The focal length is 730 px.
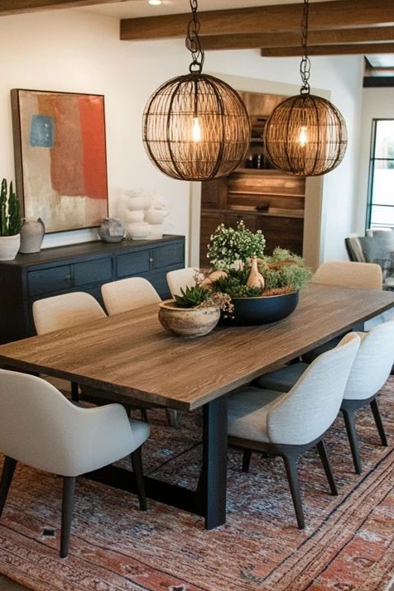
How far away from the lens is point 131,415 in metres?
4.71

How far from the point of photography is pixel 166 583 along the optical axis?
9.35 ft

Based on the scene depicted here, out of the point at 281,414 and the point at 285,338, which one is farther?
the point at 285,338

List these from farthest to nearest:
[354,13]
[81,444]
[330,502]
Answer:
[354,13], [330,502], [81,444]

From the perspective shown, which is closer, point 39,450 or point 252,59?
point 39,450

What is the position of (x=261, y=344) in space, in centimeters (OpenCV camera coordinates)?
(32, 24, 355)

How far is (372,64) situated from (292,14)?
18.0 ft

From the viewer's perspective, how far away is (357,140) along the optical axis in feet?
34.9

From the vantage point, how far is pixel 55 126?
18.3ft

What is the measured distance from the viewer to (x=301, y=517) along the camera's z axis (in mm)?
3247

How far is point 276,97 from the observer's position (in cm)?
929

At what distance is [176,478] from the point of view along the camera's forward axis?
376 centimetres

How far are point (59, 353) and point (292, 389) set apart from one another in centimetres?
108

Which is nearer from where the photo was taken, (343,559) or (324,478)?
(343,559)

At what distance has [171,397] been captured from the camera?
278cm

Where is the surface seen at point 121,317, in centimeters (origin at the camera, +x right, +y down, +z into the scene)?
(-42, 12, 408)

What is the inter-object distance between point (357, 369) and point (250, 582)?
1.23 m

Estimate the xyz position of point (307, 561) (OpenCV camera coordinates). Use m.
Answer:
(0.45, 1.09, 3.01)

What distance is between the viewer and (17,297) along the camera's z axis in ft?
16.2

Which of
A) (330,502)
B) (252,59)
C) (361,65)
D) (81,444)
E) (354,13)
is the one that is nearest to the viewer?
(81,444)

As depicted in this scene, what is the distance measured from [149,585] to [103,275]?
3.11 m

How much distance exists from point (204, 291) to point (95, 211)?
8.66ft

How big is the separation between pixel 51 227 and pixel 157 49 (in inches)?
82.9
